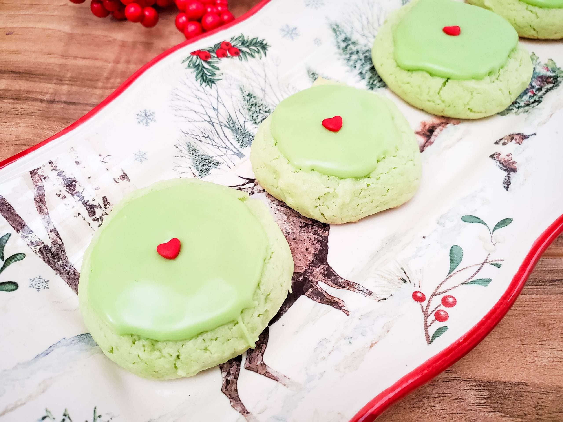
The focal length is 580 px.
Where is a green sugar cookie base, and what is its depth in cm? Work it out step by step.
Location: (206, 341)
Edges: (110, 358), (293, 260)
Size in pixels = √((293 - 110)² + (358 - 260)²) = 208 px
Real size ≈ 6.3 cm
Depth = focal length · real size / size in pixels = 580 · 6.3 / 208 = 17.6 cm
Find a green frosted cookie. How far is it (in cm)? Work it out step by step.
Location: (183, 278)
Edges: (90, 332), (276, 224)
Size in pixels = √((276 - 90)² + (332 - 224)²) = 215 px
Real size ≈ 6.6 cm
Depth = focal length · real size / size in pixels = 580 · 6.6 / 215 = 17.8 cm
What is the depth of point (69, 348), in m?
0.179
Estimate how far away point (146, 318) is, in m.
0.170
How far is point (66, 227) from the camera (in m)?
0.202
